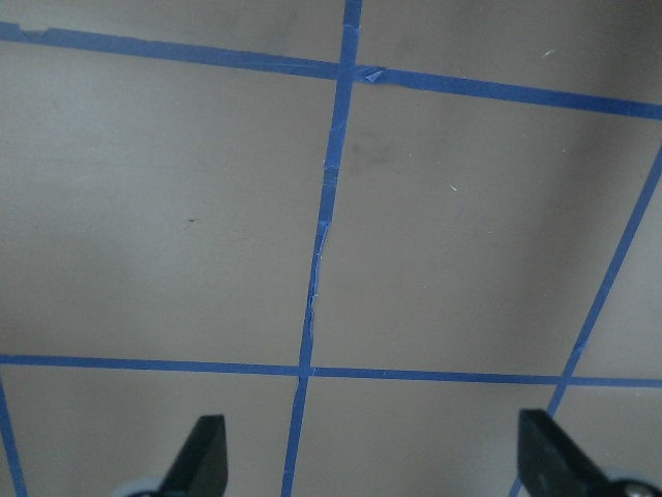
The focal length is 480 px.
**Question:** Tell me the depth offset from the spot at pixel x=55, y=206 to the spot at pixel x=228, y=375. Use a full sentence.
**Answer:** Relative to the spot at pixel x=55, y=206, the spot at pixel x=228, y=375 is further back by 77 mm.

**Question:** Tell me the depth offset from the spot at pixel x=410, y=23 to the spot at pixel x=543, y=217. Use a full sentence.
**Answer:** Relative to the spot at pixel x=410, y=23, the spot at pixel x=543, y=217 is further back by 68 mm.

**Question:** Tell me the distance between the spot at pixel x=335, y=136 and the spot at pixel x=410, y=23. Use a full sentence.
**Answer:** A string stretched from the spot at pixel x=335, y=136 to the spot at pixel x=410, y=23 would measure 80 mm.

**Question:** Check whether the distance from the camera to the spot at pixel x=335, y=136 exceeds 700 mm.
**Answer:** no

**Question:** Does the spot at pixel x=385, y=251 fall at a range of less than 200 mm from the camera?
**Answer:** no

